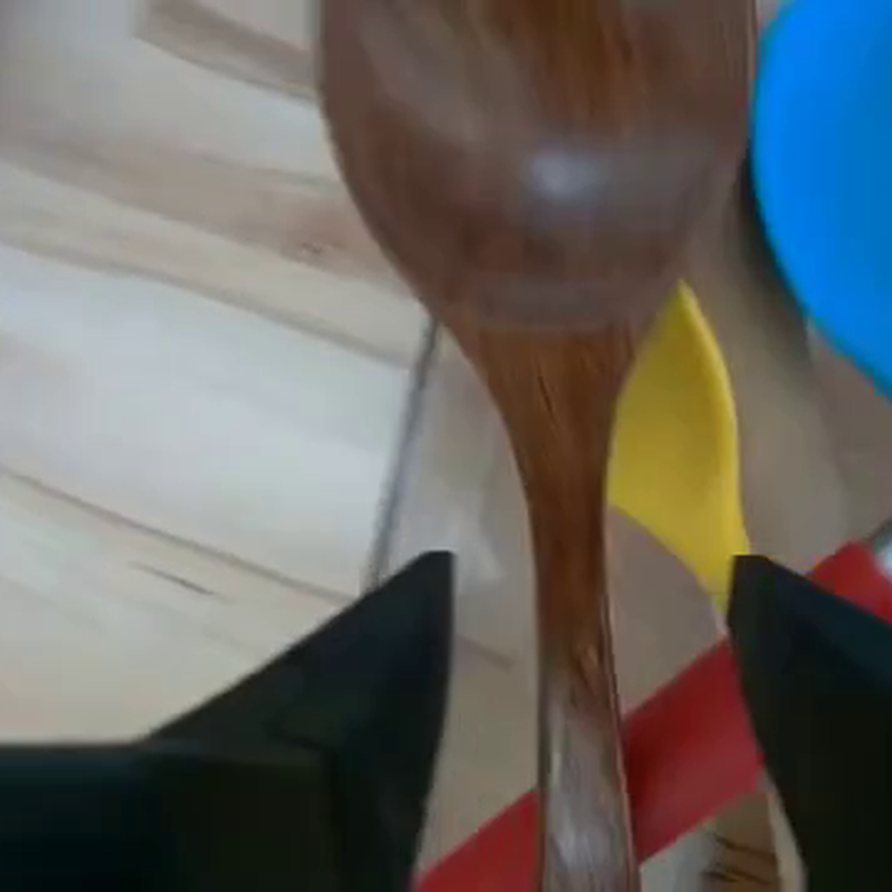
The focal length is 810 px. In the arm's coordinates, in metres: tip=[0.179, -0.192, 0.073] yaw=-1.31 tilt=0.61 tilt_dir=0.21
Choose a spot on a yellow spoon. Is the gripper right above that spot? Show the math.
Yellow spoon: pixel (680, 459)
Going straight down, the gripper lands at: (590, 590)
Offset right in the picture ~ 0.015 m
Offset up in the picture ~ 0.022 m
Picture right, in the arm's axes = (cos(yaw), sin(yaw)) = (cos(-1.31), sin(-1.31)) = (0.258, -0.966)
Picture up, in the arm's axes = (-sin(yaw), cos(yaw)) = (0.966, 0.258)
Move = offset right * picture right + offset up * picture up = 0.015 * (0.258, -0.966) + 0.022 * (0.966, 0.258) = (0.025, -0.009) m
New position = tip + move = (0.179, -0.192) + (0.025, -0.009) = (0.204, -0.201) m
Length of the move = sqrt(0.025**2 + (-0.009)**2) = 0.027 m
Lined up (within 0.02 m)? 0.027 >= 0.02, so no
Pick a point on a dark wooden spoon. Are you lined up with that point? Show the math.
Dark wooden spoon: pixel (556, 273)
Going straight down, the gripper lands at: (590, 590)
Offset right in the picture ~ -0.006 m
Offset up in the picture ~ 0.043 m
Picture right, in the arm's axes = (cos(yaw), sin(yaw)) = (cos(-1.31), sin(-1.31)) = (0.258, -0.966)
Picture up, in the arm's axes = (-sin(yaw), cos(yaw)) = (0.966, 0.258)
Move = offset right * picture right + offset up * picture up = -0.006 * (0.258, -0.966) + 0.043 * (0.966, 0.258) = (0.040, 0.017) m
New position = tip + move = (0.179, -0.192) + (0.040, 0.017) = (0.219, -0.175) m
Length of the move = sqrt(0.040**2 + 0.017**2) = 0.043 m
Lined up (within 0.02 m)? 0.043 >= 0.02, so no
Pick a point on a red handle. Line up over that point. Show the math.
Red handle: pixel (680, 719)
Going straight down, the gripper lands at: (590, 590)
Offset right in the picture ~ 0.016 m
Offset up in the picture ~ -0.019 m
Picture right, in the arm's axes = (cos(yaw), sin(yaw)) = (cos(-1.31), sin(-1.31)) = (0.258, -0.966)
Picture up, in the arm's axes = (-sin(yaw), cos(yaw)) = (0.966, 0.258)
Move = offset right * picture right + offset up * picture up = 0.016 * (0.258, -0.966) + (-0.019) * (0.966, 0.258) = (-0.014, -0.020) m
New position = tip + move = (0.179, -0.192) + (-0.014, -0.020) = (0.165, -0.212) m
Length of the move = sqrt((-0.014)**2 + (-0.020)**2) = 0.024 m
Lined up before the move (within 0.02 m)? 0.024 >= 0.02, so no
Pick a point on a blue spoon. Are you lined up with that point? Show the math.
Blue spoon: pixel (890, 201)
Going straight down, the gripper lands at: (590, 590)
Offset right in the picture ~ 0.046 m
Offset up in the picture ~ 0.058 m
Picture right, in the arm's axes = (cos(yaw), sin(yaw)) = (cos(-1.31), sin(-1.31)) = (0.258, -0.966)
Picture up, in the arm's axes = (-sin(yaw), cos(yaw)) = (0.966, 0.258)
Move = offset right * picture right + offset up * picture up = 0.046 * (0.258, -0.966) + 0.058 * (0.966, 0.258) = (0.068, -0.029) m
New position = tip + move = (0.179, -0.192) + (0.068, -0.029) = (0.247, -0.221) m
Length of the move = sqrt(0.068**2 + (-0.029)**2) = 0.074 m
Lined up (within 0.02 m)? 0.074 >= 0.02, so no
